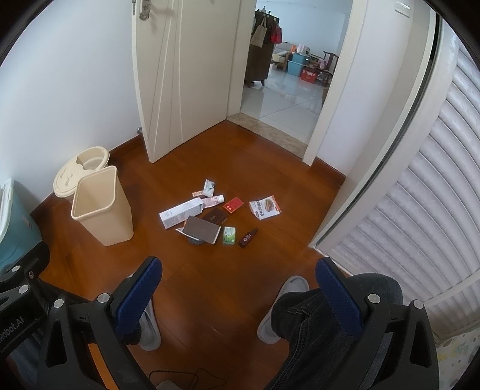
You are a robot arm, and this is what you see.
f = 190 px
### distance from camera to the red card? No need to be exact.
872 mm.

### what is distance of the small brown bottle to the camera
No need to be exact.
762 mm.

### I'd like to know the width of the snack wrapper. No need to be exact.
137 mm.

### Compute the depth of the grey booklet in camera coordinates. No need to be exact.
708 mm.

